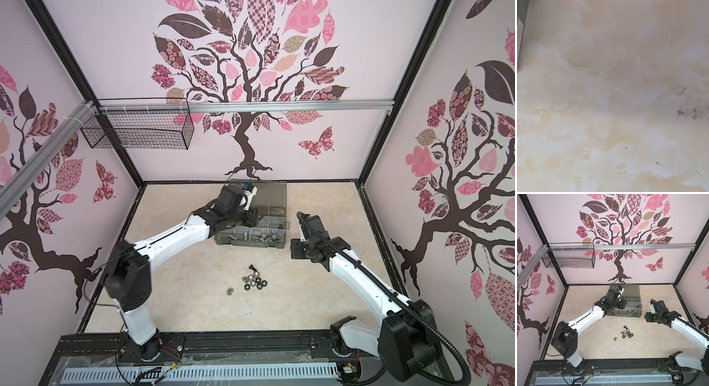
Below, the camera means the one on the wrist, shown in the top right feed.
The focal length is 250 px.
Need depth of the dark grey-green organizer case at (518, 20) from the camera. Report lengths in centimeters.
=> Depth: 16.3 centimeters.
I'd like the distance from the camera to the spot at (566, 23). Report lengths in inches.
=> The camera is 8.3 inches from the spot at (566, 23).
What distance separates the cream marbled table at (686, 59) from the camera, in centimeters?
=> Close to 22.4 centimeters.
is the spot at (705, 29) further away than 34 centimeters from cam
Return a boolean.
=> false
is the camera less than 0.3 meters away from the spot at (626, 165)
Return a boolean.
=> true
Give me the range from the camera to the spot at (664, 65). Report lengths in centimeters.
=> Its depth is about 22.2 centimeters.
